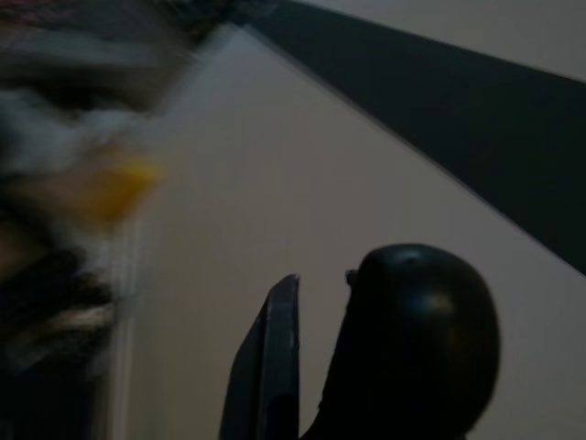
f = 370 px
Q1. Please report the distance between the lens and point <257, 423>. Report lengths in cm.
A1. 6.9

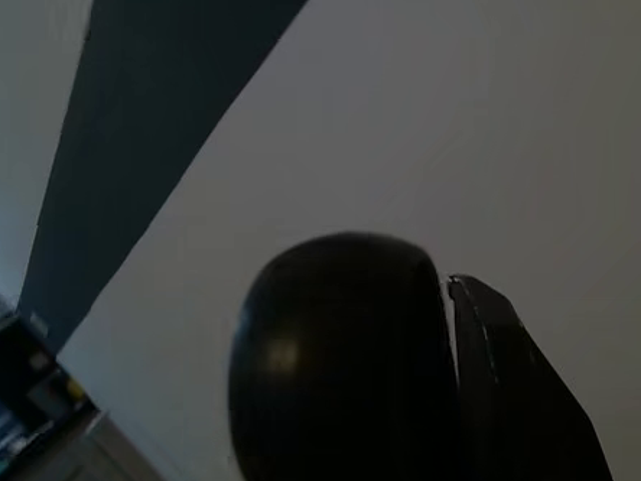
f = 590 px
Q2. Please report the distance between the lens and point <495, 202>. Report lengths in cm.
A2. 40.1

